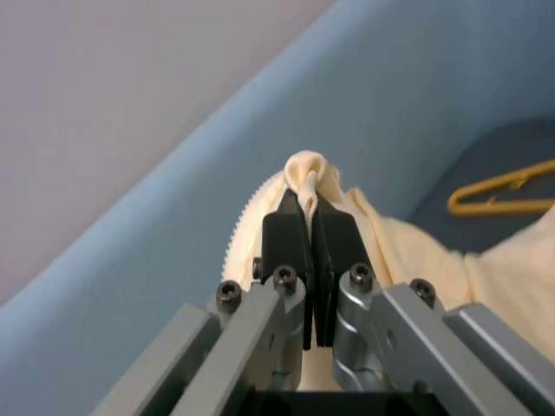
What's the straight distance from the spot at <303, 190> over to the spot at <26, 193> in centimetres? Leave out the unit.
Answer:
56.7
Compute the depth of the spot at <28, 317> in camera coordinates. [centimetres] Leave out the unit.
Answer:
41.3
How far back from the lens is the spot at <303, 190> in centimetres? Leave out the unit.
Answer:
13.4
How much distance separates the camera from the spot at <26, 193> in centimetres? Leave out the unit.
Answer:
48.6
